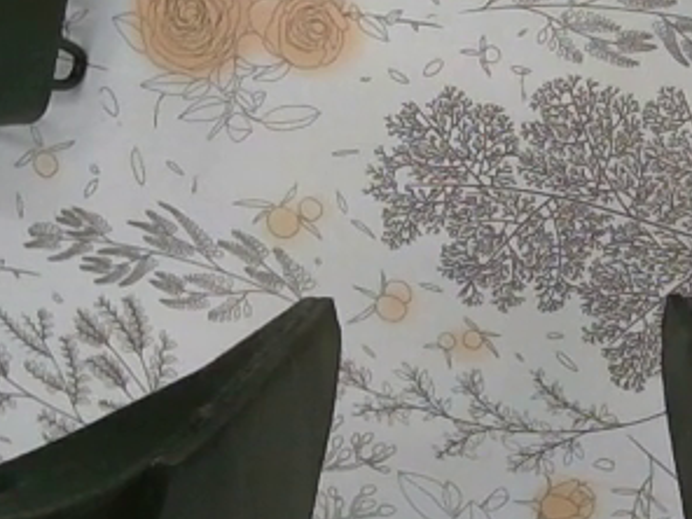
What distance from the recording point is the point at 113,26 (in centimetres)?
33.0

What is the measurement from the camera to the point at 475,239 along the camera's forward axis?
0.31 m

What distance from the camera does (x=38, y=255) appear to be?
355 mm

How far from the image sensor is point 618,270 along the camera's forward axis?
29.9cm

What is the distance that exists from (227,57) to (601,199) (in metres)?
0.14

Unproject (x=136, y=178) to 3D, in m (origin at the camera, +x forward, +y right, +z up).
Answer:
(0.339, -0.072, 0.029)

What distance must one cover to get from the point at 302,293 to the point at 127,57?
0.10 metres

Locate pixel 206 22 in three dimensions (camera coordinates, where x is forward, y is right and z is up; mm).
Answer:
(321, -47, 81)

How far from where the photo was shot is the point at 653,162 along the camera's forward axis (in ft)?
0.95

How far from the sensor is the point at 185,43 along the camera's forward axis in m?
0.32

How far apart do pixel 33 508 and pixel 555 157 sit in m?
0.25

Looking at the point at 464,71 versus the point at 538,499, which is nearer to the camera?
the point at 464,71

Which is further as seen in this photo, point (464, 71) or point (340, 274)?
point (340, 274)

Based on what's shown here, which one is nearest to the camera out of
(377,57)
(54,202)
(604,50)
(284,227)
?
(604,50)

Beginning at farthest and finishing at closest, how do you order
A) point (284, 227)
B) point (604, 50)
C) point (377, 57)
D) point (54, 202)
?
point (54, 202) > point (284, 227) > point (377, 57) > point (604, 50)

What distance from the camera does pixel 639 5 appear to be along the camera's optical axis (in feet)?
0.92

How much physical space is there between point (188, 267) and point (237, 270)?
18mm

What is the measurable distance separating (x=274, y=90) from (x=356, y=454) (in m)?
0.13

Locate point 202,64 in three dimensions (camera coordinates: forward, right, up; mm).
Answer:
(324, -48, 67)

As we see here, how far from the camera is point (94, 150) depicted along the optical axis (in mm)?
341

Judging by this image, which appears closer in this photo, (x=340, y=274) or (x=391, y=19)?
(x=391, y=19)

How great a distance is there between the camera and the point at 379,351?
0.33 meters

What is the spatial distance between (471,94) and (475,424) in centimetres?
11.4
